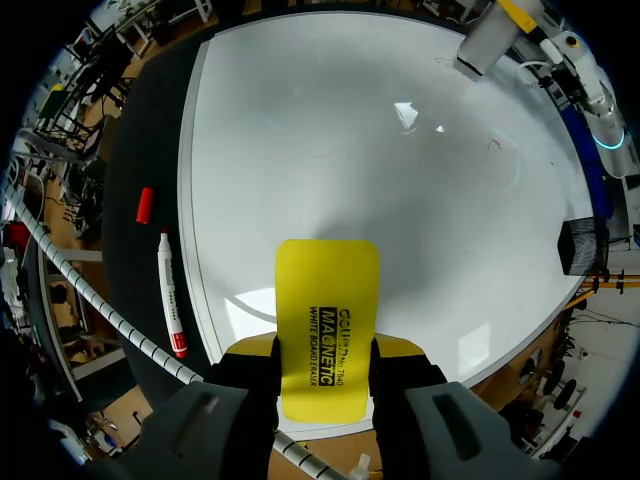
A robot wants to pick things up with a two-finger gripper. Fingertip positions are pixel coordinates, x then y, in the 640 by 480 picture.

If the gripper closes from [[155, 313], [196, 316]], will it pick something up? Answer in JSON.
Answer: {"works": true}

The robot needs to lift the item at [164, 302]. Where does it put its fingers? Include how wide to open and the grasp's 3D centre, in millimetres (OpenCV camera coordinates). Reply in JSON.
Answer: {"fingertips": [[152, 296], [193, 290]], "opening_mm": 62, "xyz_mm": [-150, 48, 161]}

